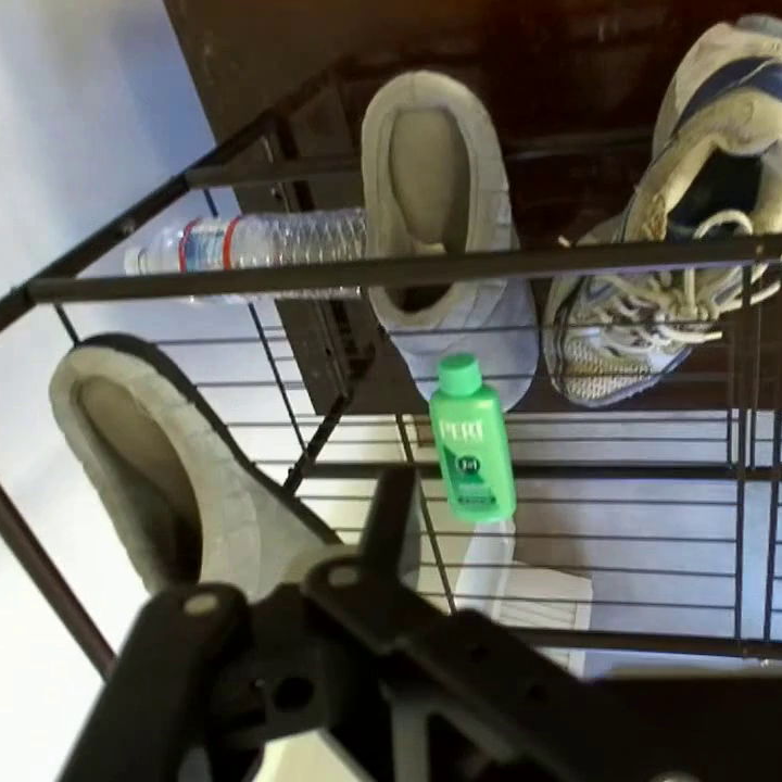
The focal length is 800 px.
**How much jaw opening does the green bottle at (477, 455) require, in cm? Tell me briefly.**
The green bottle at (477, 455) measures 3.9 cm across.

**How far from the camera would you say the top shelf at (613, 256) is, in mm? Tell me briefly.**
From the lens, the top shelf at (613, 256) is about 367 mm away.

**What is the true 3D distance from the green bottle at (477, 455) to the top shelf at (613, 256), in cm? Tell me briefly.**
Straight-line distance, the green bottle at (477, 455) to the top shelf at (613, 256): 13.0 cm.

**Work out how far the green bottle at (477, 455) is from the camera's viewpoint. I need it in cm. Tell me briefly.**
From where the picture was taken, the green bottle at (477, 455) is about 42.7 cm away.

